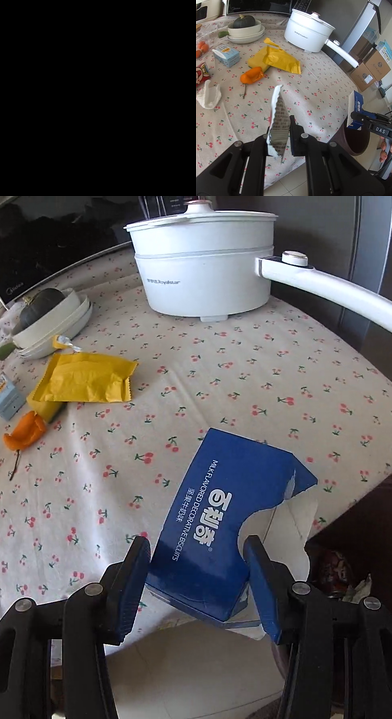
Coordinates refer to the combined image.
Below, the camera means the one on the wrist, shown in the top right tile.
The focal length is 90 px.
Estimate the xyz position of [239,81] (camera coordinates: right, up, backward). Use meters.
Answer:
(-0.147, 0.044, -0.215)

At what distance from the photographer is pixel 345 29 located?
0.40 metres

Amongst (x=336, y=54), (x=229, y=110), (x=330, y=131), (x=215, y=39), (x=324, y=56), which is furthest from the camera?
(x=336, y=54)

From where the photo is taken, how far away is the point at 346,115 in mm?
278

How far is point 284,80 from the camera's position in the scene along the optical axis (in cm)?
25.9

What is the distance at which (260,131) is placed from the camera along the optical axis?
17.8 centimetres

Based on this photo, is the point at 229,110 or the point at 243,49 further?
the point at 243,49

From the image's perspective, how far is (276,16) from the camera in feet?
1.24

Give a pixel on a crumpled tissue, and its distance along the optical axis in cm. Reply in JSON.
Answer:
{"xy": [208, 96], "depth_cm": 14.3}

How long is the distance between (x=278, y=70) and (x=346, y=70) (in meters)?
1.15

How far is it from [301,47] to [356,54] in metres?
0.90

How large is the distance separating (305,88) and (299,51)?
8.70 inches

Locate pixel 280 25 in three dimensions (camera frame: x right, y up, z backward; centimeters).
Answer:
(-7.3, 44.5, -44.1)

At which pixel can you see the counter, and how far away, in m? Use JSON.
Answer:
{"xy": [319, 93], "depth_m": 0.283}

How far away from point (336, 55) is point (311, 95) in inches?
18.80

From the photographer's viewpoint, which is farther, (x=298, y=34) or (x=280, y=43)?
(x=280, y=43)

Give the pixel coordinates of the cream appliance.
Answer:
(198, 12)

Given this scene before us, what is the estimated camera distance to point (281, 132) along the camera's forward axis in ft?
0.28

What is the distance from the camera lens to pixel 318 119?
229 mm

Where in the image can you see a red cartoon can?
(196, 76)

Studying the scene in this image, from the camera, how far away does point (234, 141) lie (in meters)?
0.14

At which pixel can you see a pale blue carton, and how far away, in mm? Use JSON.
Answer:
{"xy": [226, 55], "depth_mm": 193}

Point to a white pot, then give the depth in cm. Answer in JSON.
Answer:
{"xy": [305, 37], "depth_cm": 33.8}
